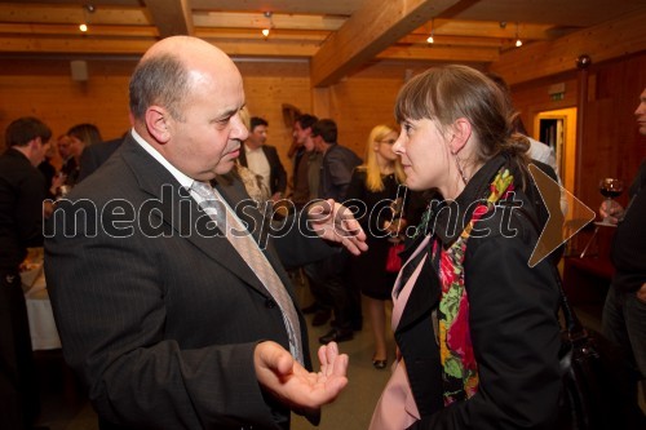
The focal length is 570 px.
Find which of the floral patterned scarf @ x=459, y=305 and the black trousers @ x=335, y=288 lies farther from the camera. black trousers
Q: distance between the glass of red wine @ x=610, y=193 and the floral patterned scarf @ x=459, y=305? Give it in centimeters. 134.5
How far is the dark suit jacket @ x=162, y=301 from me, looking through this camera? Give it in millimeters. 1098
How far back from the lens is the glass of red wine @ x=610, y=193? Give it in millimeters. 2229
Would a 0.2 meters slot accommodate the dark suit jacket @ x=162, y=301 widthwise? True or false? false
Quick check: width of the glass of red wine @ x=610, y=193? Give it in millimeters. 82
